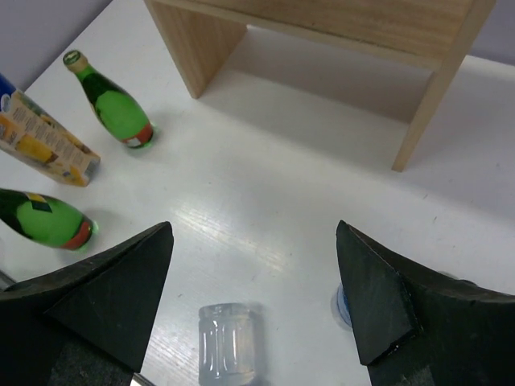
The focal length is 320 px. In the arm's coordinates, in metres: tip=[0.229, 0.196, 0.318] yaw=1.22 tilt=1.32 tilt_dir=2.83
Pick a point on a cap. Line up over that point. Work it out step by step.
Cap: pixel (74, 59)
Going straight down, the gripper lands at: (297, 303)
Error right in the image ≈ -0.269 m
Error up in the image ≈ 0.285 m
Image right, in the arm's axes = (cos(yaw), sin(yaw)) = (cos(1.22), sin(1.22)) = (0.344, 0.939)
Image up, in the arm's axes = (-sin(yaw), cos(yaw)) = (-0.939, 0.344)
Move = error right × image right + error up × image up = -0.269 × (0.344, 0.939) + 0.285 × (-0.939, 0.344) = (-0.360, -0.155) m
Goal = tip + move = (0.229, 0.196) + (-0.360, -0.155) = (-0.131, 0.041) m
Distance to move = √((-0.360)² + (-0.155)²) = 0.392 m
Lined up already (within 0.02 m)? 0.392 ≥ 0.02, so no
